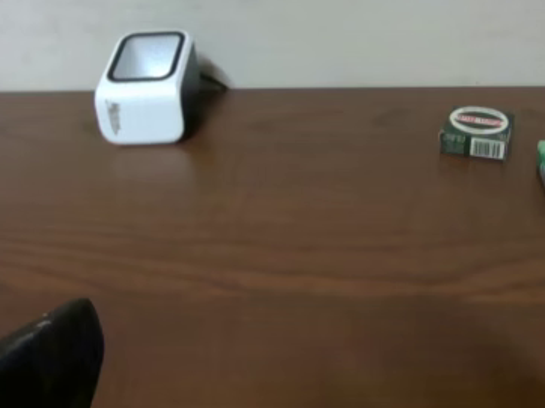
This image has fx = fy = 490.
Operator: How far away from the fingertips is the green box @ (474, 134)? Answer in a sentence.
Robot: It's 0.385 meters.
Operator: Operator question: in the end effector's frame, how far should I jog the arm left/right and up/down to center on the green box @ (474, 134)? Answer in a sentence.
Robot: Move the gripper 0.124 meters right and 0.098 meters down.
